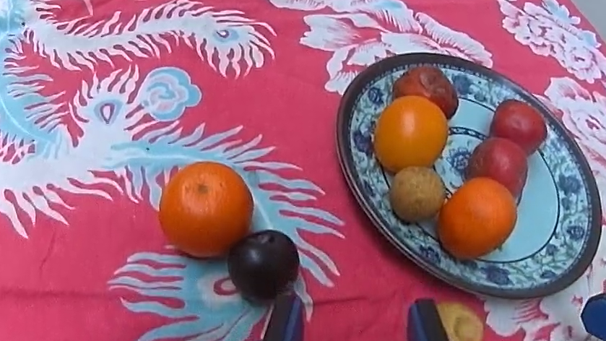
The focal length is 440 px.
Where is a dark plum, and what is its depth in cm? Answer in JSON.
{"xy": [263, 264], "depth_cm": 14.4}
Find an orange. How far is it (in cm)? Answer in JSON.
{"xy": [205, 209], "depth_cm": 14.3}
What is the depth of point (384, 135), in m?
0.187
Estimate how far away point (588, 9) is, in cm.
51.7
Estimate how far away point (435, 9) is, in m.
0.311
